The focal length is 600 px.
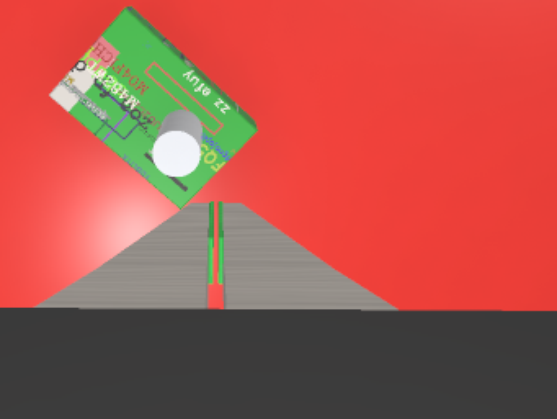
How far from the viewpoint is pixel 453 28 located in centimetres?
35.0

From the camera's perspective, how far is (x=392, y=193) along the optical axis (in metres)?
0.38

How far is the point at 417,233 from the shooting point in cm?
39.5

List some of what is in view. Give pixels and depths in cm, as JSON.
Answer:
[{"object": "box", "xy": [142, 97], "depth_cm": 31.9}, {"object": "cylinder", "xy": [178, 144], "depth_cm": 28.2}]

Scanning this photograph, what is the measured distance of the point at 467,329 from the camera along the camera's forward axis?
0.05 meters

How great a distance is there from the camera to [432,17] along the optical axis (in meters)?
0.35

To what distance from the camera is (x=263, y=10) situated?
13.18 inches

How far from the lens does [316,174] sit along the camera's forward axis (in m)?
0.37

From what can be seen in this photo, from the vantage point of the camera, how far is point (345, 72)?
35.3 centimetres

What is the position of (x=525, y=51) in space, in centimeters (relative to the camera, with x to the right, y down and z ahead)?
(14.3, -9.3, 36.0)
